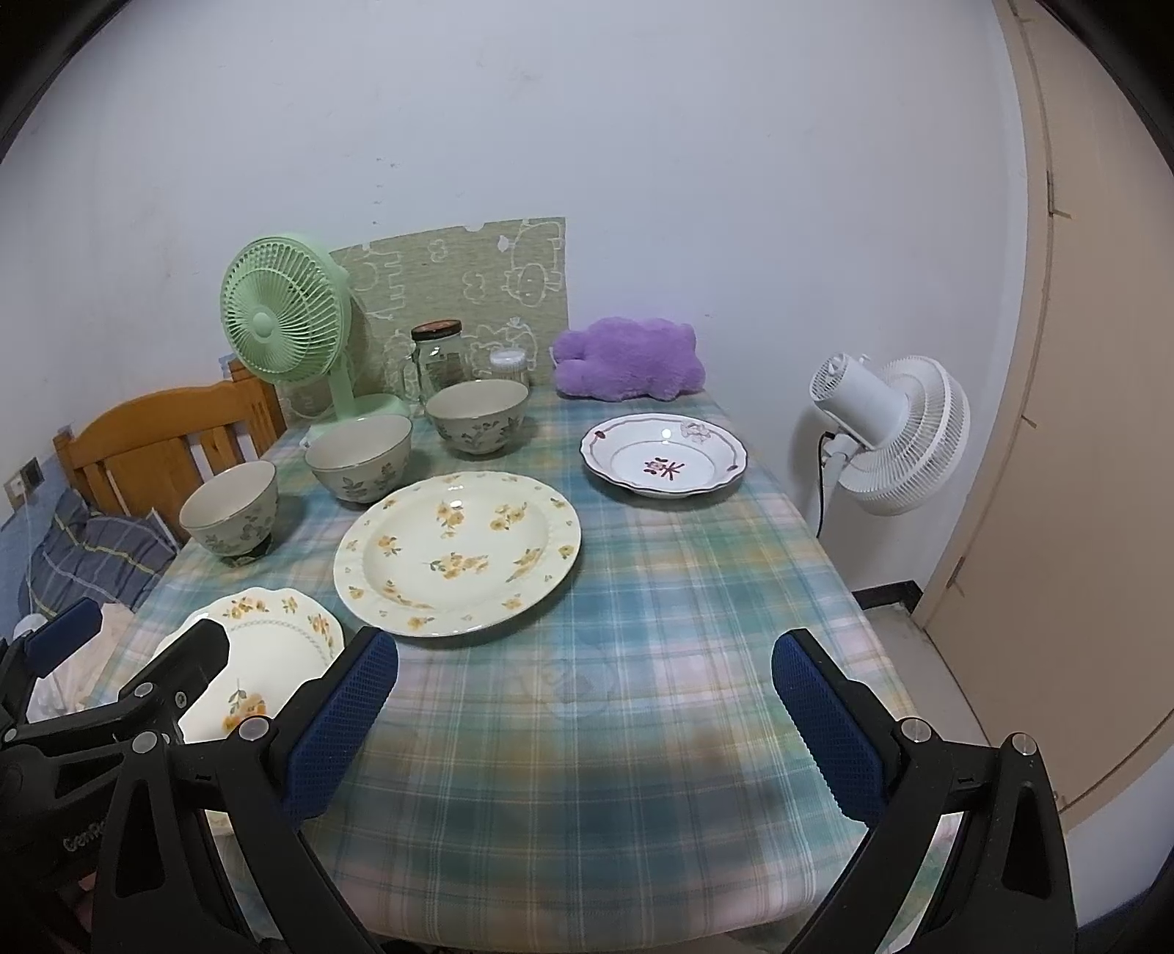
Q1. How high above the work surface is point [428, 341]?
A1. approx. 12.5 cm

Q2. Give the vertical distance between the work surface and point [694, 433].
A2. approx. 2.2 cm

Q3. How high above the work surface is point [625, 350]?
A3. approx. 7.6 cm

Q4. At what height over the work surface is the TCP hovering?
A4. approx. 15.1 cm

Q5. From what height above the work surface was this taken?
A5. approx. 25.4 cm

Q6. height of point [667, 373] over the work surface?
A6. approx. 4.2 cm

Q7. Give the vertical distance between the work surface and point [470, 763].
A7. approx. 0.0 cm

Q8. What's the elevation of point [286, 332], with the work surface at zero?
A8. approx. 18.9 cm

